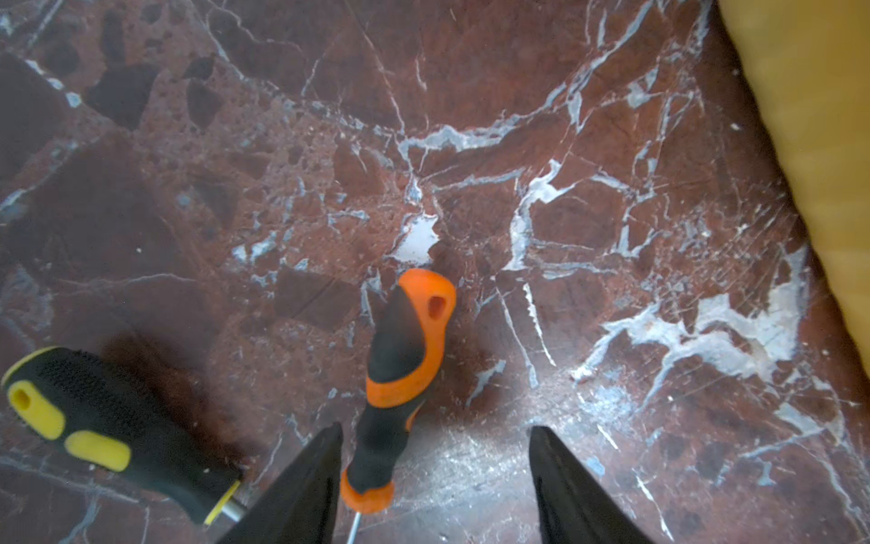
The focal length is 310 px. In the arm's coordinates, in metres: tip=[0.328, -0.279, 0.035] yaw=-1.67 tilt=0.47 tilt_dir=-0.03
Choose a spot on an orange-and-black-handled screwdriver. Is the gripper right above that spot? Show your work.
Orange-and-black-handled screwdriver: at (406, 356)
Going straight down, the gripper lands at: (435, 406)
Offset right in the image ~ -0.008 m
Offset up in the image ~ 0.025 m
Image right, in the arm's axes = (cos(yaw), sin(yaw)) = (cos(-1.67), sin(-1.67)) = (-0.099, -0.995)
Image up, in the arm's axes = (-sin(yaw), cos(yaw)) = (0.995, -0.099)
Move = offset right * image right + offset up * image up = -0.008 * (-0.099, -0.995) + 0.025 * (0.995, -0.099) = (0.026, 0.005) m
New position = tip + move = (0.328, -0.279) + (0.026, 0.005) = (0.354, -0.274) m
Distance to move = sqrt(0.026**2 + 0.005**2) = 0.026 m
Lined up (within 0.02 m)? 0.026 >= 0.02, so no
